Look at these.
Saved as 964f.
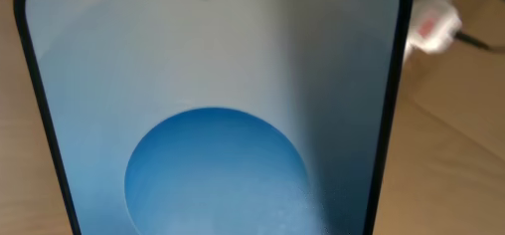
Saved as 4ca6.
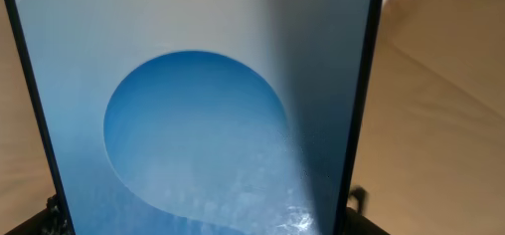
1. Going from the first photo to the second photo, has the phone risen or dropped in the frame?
risen
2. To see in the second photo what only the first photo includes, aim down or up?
up
